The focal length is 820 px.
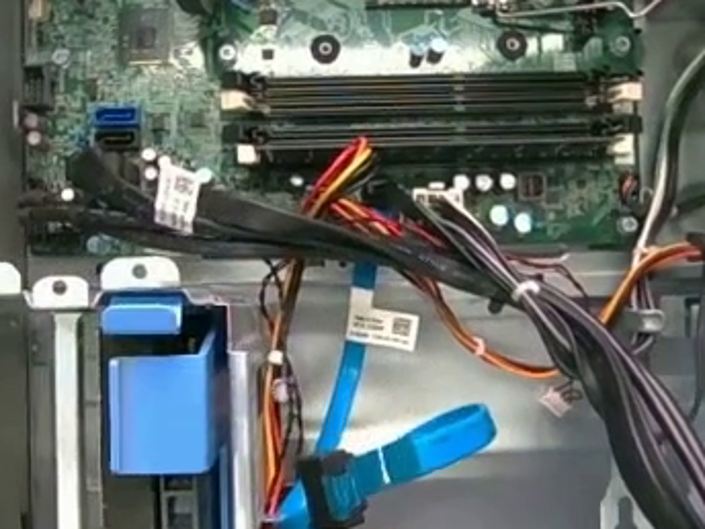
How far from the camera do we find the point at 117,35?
1.061 ft

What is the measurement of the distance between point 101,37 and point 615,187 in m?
0.214

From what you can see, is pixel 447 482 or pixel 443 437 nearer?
pixel 443 437

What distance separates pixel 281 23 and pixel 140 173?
8.2 centimetres

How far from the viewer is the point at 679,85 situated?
0.325 meters

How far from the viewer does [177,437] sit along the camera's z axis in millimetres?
180

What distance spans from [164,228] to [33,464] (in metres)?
0.135

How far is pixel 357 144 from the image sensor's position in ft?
0.864

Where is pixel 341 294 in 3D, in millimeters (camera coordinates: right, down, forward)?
(-5, 12, 336)

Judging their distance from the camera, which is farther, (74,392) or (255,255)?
(255,255)

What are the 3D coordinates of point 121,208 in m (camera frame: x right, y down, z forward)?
(-0.074, -0.018, 0.261)

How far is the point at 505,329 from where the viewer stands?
1.101 ft

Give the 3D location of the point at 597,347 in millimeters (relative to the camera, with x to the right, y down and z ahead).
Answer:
(75, 26, 252)

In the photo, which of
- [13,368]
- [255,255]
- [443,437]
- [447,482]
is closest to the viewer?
[443,437]

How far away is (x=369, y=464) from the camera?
228 millimetres

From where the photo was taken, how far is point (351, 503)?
232mm

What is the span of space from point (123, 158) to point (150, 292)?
0.148 meters

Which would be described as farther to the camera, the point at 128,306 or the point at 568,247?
the point at 568,247

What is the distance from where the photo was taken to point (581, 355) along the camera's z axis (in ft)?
0.836

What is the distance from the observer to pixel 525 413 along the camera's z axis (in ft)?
1.112

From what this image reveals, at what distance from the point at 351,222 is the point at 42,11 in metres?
0.155

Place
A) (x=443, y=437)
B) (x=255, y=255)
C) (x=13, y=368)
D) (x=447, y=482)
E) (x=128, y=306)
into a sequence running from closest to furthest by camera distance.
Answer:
(x=128, y=306)
(x=443, y=437)
(x=255, y=255)
(x=13, y=368)
(x=447, y=482)

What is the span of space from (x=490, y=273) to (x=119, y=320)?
129 millimetres
